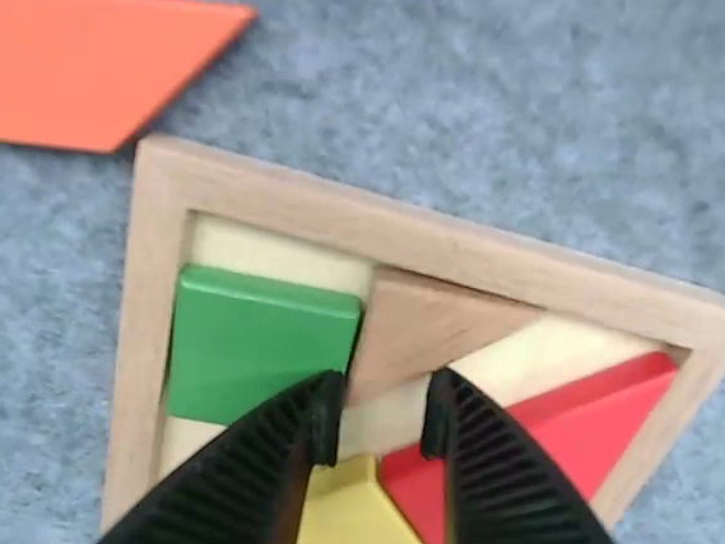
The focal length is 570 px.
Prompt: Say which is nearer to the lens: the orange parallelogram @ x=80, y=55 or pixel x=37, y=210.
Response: The orange parallelogram @ x=80, y=55.

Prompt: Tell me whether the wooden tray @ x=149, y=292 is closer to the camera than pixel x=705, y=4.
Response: Nope.

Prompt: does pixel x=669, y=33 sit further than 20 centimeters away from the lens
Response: Nope.

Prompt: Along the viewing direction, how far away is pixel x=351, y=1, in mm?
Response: ~93 millimeters.

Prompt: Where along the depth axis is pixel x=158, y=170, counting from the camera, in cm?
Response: ~10.0 centimeters.

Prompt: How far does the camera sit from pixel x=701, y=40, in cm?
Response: ~9.4 centimeters.

